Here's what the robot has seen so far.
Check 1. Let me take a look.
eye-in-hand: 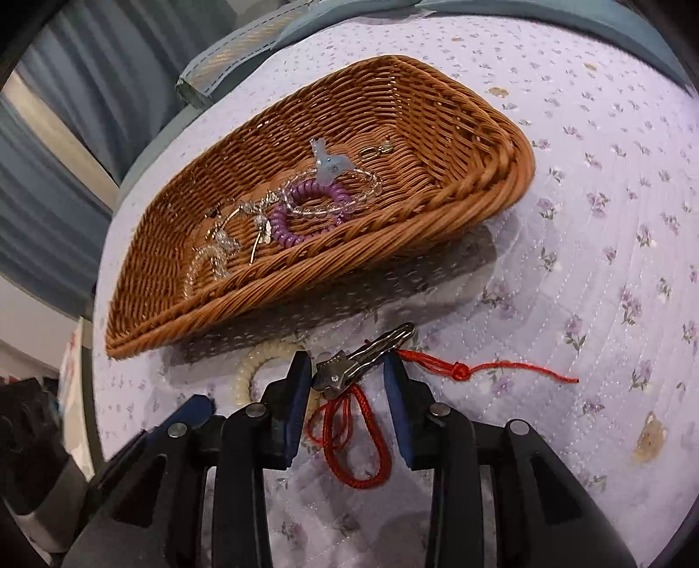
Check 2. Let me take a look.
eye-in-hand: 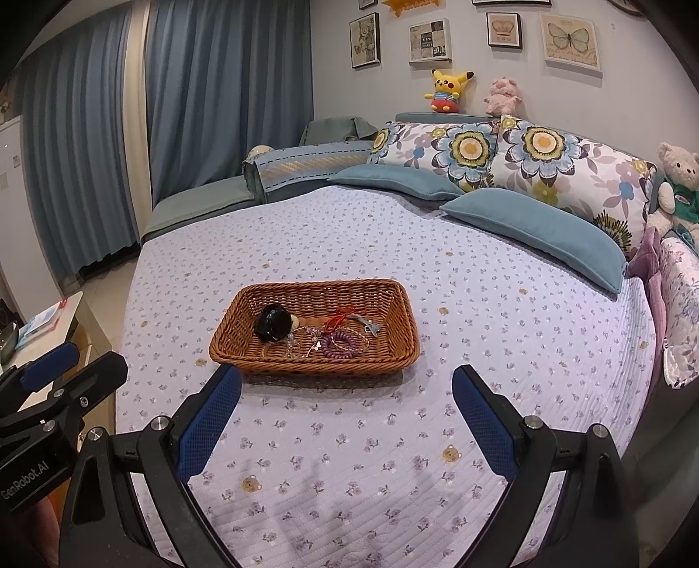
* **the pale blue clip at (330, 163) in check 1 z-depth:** 15 centimetres.
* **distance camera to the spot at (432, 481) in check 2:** 23 centimetres.
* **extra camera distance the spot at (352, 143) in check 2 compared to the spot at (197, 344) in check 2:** 102 centimetres.
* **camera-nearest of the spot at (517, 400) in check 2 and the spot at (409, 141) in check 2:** The spot at (517, 400) in check 2.
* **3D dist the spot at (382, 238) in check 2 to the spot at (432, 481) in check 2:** 65 centimetres.
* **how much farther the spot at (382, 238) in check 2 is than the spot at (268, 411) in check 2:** 45 centimetres.
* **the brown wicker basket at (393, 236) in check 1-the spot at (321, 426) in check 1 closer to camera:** The brown wicker basket at (393, 236) in check 1.
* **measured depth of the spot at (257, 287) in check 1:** 9 centimetres.
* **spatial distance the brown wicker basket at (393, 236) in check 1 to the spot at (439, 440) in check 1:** 6 centimetres.
